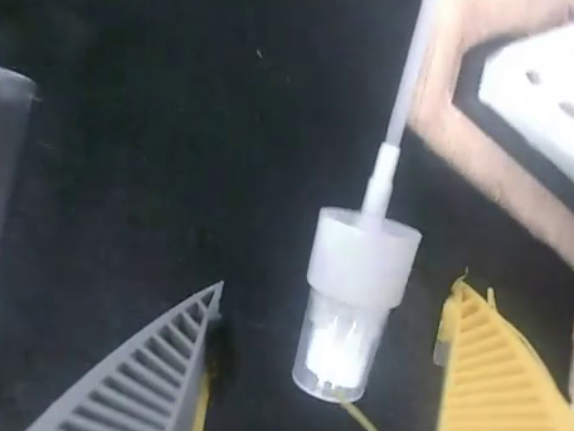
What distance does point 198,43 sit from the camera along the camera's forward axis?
0.482ft

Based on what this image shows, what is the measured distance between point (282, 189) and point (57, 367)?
0.265 feet

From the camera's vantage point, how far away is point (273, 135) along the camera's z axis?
147 millimetres

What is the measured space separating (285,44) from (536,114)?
0.062m

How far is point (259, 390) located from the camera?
0.155m

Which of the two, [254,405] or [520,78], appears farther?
[254,405]

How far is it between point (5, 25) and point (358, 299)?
0.372 ft

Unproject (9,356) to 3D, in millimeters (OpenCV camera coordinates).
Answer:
(-76, 39, 159)

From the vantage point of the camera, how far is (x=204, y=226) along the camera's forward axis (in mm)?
154

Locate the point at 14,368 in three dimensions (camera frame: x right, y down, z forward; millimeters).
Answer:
(-75, 42, 158)

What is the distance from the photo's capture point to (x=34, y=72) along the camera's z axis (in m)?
0.150

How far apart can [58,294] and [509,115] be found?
124 millimetres

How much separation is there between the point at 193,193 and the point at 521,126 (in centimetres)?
8.3

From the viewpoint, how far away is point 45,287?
0.156 meters

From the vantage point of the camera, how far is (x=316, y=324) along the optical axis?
125mm

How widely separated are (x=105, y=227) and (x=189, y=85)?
4.5 cm

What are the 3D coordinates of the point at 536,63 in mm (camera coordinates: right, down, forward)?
(52, -31, 119)

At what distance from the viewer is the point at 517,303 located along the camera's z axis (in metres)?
0.147

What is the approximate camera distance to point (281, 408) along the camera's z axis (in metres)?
0.155

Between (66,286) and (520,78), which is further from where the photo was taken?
(66,286)

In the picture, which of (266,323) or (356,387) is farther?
(266,323)
